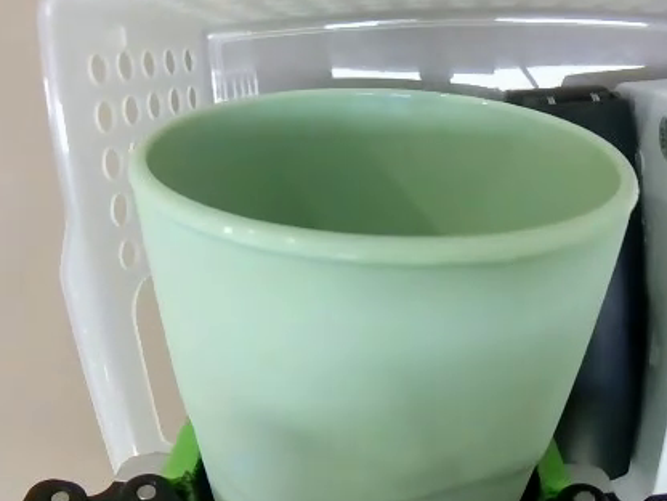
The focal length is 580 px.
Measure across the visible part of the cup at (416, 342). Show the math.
True size ≈ 5.9 cm
Opposite edges: (169, 342), (586, 342)
Size in pixels = 586 - 169 = 417 px
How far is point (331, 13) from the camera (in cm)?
17.1
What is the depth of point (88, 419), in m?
0.270
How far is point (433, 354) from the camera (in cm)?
6.5
